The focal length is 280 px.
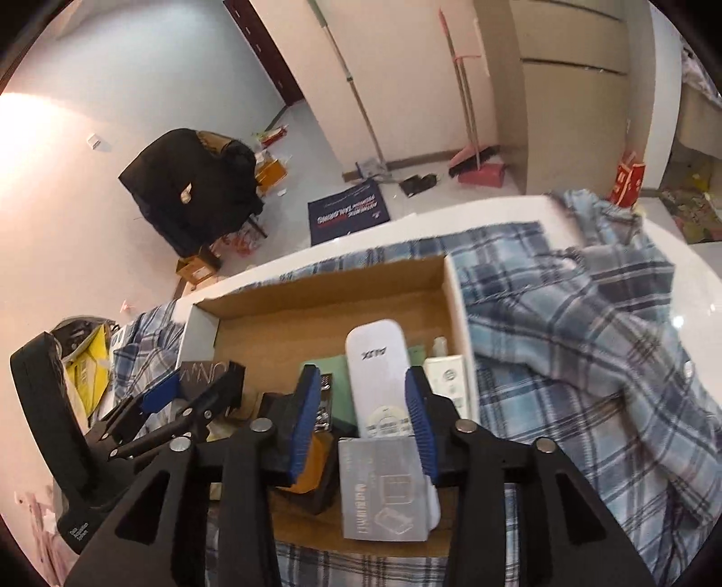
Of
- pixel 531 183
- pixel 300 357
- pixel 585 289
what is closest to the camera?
pixel 585 289

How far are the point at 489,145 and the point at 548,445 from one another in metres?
1.64

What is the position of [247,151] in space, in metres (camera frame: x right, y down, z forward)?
(-0.534, -0.708, 1.098)

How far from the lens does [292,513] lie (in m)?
0.16

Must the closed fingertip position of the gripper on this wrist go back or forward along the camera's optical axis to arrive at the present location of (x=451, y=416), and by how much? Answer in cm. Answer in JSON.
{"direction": "back", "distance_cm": 4.7}

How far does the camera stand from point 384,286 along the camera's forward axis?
0.672 ft

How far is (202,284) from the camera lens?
1.64 metres

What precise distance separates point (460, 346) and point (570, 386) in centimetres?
9.0

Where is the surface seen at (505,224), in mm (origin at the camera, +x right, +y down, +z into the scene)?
(134, -71, 223)

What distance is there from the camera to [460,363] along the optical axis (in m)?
0.14

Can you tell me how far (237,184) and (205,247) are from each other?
0.56 meters

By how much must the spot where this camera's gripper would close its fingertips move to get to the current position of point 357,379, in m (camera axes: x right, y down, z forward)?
(-0.003, 0.013, 0.045)

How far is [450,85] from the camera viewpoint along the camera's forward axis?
99.0 centimetres

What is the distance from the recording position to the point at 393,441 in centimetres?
13.2

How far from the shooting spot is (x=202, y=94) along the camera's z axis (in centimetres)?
180.7

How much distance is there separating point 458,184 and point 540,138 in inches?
21.21

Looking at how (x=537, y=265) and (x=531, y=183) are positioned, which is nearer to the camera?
(x=537, y=265)

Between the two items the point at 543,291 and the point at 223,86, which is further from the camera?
the point at 223,86

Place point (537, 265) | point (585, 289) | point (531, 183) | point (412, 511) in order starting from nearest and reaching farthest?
point (412, 511)
point (585, 289)
point (537, 265)
point (531, 183)

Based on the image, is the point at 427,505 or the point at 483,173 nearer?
the point at 427,505

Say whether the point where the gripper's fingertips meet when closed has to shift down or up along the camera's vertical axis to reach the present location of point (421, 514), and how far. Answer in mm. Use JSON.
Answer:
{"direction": "down", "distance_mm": 74}

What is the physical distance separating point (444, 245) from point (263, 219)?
1748 mm

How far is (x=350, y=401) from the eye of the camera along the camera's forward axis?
181mm

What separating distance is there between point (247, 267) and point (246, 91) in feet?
8.61

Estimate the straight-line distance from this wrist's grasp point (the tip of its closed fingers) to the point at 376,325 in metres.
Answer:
0.06

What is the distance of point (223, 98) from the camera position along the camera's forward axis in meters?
2.09

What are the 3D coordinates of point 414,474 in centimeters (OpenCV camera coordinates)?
(2.8, 9.0, 12.2)
